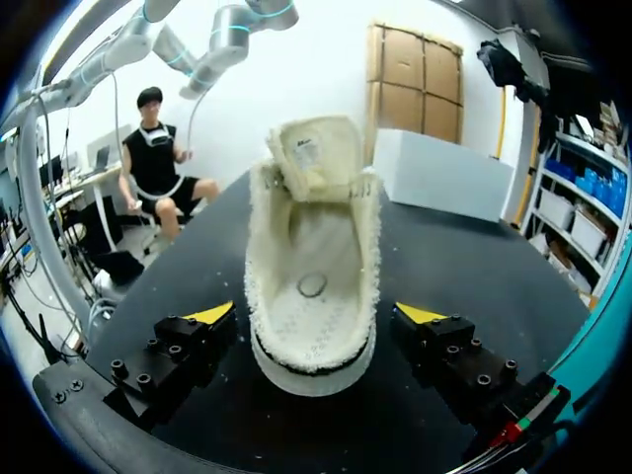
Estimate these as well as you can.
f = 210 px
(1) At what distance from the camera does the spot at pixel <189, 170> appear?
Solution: ~161.8 cm.
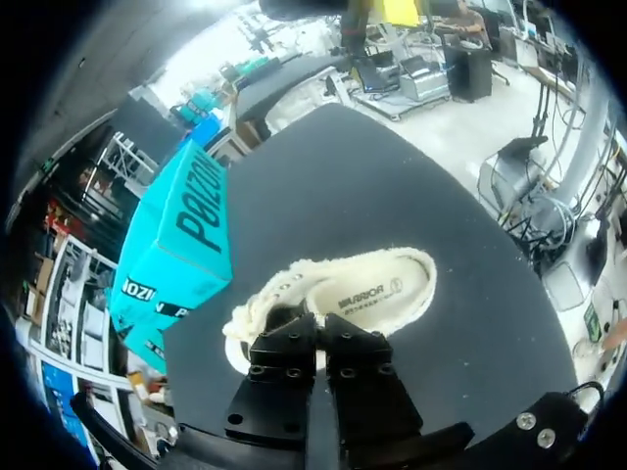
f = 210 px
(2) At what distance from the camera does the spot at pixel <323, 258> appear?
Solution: ~28.1 cm.
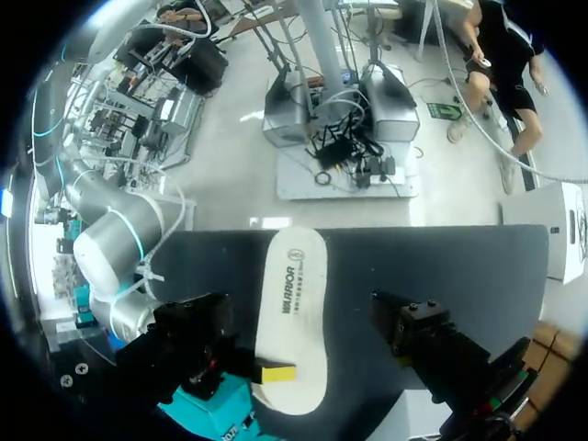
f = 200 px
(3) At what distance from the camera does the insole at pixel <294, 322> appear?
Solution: ~19.0 cm.
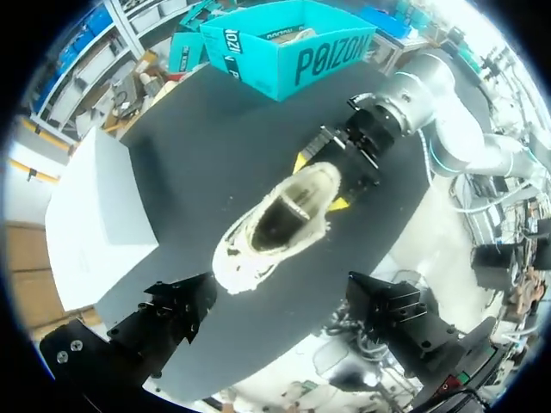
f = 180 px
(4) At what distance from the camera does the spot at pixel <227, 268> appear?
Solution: ~25.3 cm.
